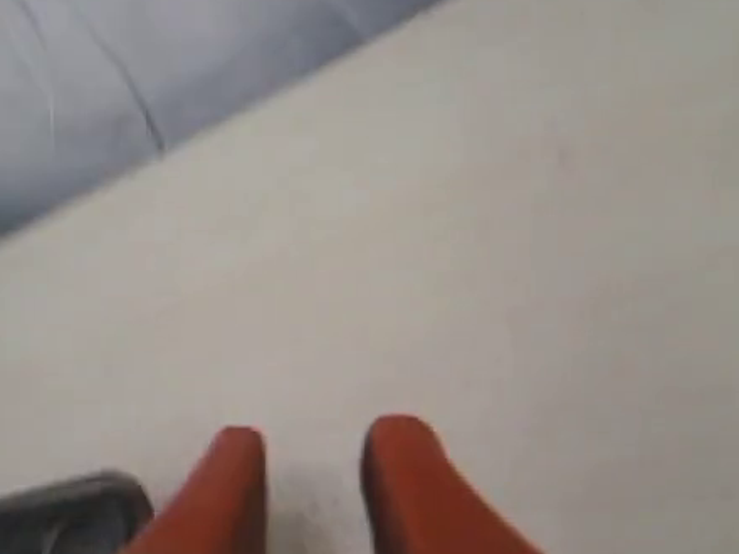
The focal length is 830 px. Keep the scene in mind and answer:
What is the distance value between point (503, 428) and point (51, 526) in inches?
9.91

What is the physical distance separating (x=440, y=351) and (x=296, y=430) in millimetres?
95

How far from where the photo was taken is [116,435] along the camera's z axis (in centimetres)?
54.8

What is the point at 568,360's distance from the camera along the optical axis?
1.332 ft

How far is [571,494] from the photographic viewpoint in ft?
1.22

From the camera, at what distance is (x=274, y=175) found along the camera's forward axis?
2.026ft

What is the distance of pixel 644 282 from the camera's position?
16.02 inches

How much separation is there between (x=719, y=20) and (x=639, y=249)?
14.8cm

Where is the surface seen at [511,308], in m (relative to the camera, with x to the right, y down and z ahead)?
(0.074, 0.016, 0.439)

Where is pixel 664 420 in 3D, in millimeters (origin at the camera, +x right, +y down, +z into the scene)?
(126, 61, 368)

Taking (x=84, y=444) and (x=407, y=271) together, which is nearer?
(x=407, y=271)

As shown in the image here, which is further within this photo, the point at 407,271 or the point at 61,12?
the point at 61,12

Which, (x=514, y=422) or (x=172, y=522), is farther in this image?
(x=514, y=422)

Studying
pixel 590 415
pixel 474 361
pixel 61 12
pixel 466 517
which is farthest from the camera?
pixel 61 12

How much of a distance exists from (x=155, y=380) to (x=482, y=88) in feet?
0.96

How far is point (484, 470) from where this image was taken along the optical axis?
39.9 centimetres

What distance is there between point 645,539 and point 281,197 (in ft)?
1.14

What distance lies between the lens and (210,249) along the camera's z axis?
607 millimetres

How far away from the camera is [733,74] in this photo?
17.48 inches

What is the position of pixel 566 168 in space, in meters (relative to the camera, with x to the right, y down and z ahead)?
(0.109, -0.060, 0.469)

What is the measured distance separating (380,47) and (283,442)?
321 millimetres

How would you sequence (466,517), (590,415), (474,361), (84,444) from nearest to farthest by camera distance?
(466,517) → (590,415) → (474,361) → (84,444)

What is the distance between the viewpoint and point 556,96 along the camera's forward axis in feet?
1.65
